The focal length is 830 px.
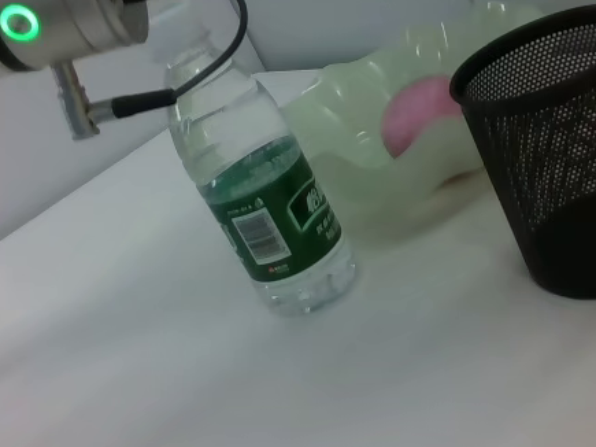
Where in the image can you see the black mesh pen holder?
(587, 174)

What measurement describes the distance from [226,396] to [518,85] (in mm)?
214

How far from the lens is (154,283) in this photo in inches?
23.73

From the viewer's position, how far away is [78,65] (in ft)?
2.984

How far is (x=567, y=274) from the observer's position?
0.365 m

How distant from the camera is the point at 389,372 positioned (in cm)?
38.8

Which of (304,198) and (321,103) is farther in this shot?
(321,103)

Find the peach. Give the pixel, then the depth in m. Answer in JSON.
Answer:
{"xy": [415, 117], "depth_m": 0.506}

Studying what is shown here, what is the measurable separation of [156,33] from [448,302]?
19.5cm

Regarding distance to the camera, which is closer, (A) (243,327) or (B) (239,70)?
(B) (239,70)

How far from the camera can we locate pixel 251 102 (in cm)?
42.0

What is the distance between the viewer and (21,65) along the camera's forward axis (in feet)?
1.138

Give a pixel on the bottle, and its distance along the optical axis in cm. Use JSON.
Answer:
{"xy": [265, 202], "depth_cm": 42.9}

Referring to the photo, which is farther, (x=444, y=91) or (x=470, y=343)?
(x=444, y=91)

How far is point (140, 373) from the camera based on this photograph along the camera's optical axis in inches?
19.62

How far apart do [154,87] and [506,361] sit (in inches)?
27.02

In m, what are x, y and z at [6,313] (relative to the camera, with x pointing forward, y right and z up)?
(0.687, -0.236, -0.073)

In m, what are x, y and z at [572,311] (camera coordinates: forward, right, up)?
(0.365, 0.121, -0.039)

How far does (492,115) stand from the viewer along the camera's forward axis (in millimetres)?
333

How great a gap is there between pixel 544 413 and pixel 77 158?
71.2cm
